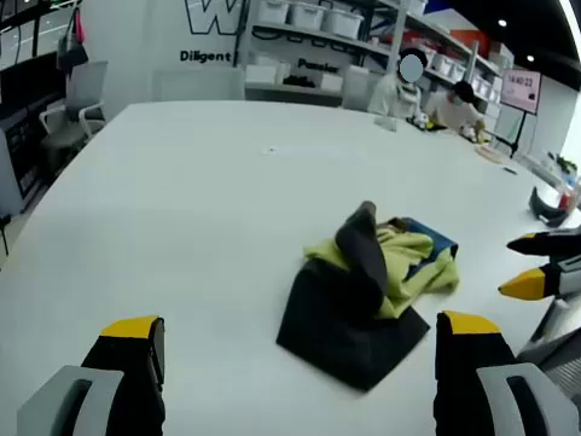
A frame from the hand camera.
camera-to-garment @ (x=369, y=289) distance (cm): 22.6
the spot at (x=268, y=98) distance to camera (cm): 235.5
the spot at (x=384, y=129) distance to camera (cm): 98.1
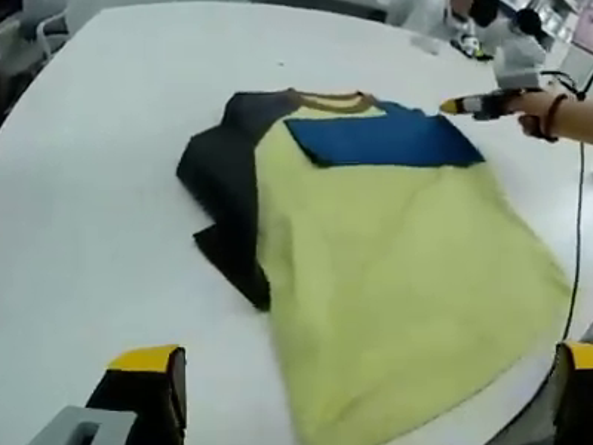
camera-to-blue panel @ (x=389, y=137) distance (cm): 39.4
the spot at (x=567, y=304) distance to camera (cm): 25.3
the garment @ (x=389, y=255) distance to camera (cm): 26.4
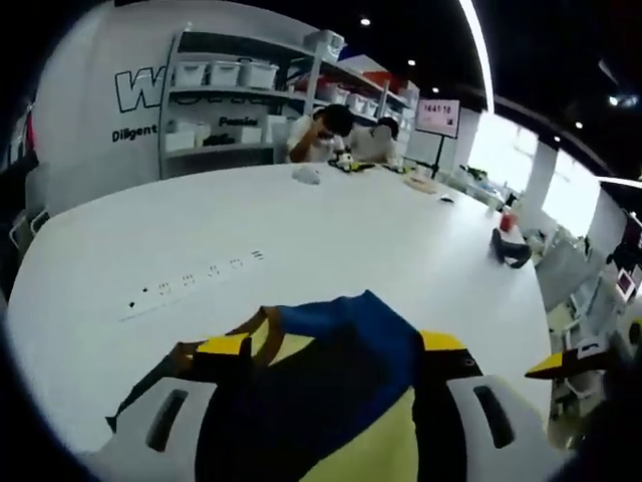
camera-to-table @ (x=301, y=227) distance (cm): 45.3
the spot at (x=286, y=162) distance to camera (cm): 143.9
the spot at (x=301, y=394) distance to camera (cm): 16.3
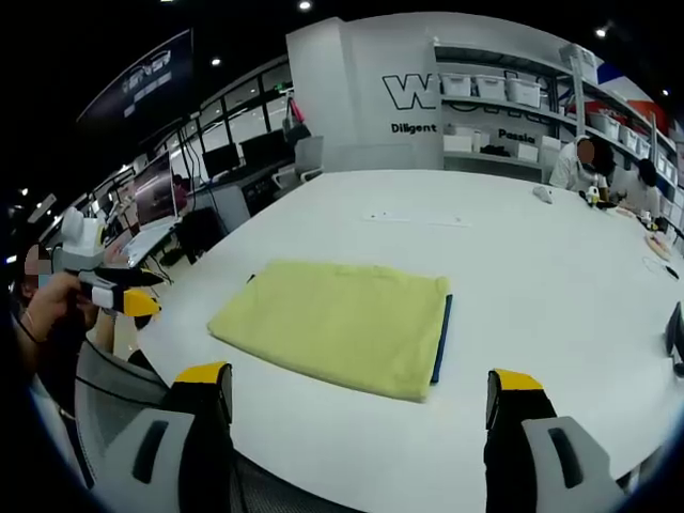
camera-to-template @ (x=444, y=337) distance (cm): 26.8
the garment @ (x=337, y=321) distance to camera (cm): 31.9
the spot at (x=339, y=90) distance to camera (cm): 200.9
